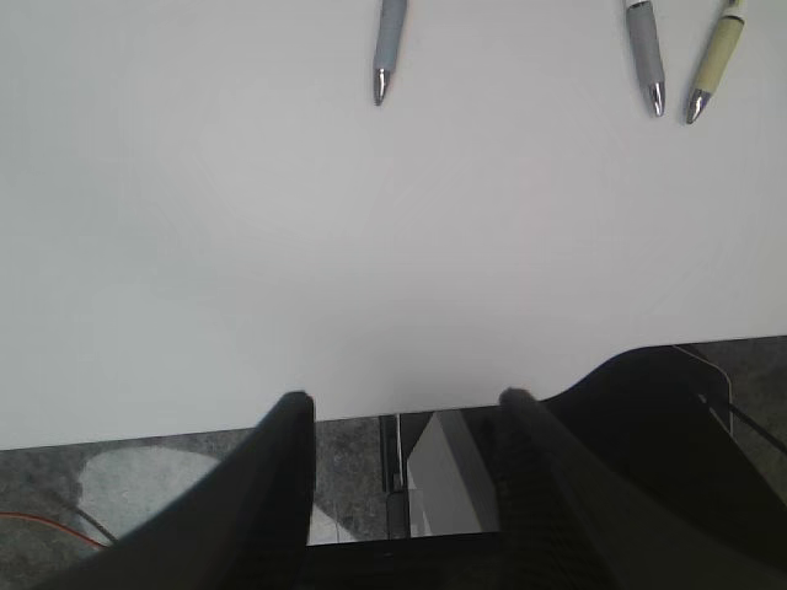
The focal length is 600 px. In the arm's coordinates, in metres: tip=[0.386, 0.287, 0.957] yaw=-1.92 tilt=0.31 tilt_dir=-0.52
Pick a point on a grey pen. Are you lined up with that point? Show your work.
Grey pen: pixel (386, 58)
Spot straight below the gripper: (379, 316)
Offset right in the image ≈ 0.002 m
Offset up in the image ≈ 0.126 m
Image right, in the arm's axes = (cos(yaw), sin(yaw)) = (cos(-1.92), sin(-1.92)) = (-0.342, -0.940)
Image up, in the arm's axes = (-sin(yaw), cos(yaw)) = (0.940, -0.342)
Move = offset right × image right + offset up × image up = 0.002 × (-0.342, -0.940) + 0.126 × (0.940, -0.342) = (0.118, -0.045) m
Target = tip + move = (0.386, 0.287) + (0.118, -0.045) = (0.504, 0.242) m
Length of the move = √(0.118² + (-0.045)²) = 0.126 m
Lined up (within 0.02 m)? 0.126 ≥ 0.02, so no
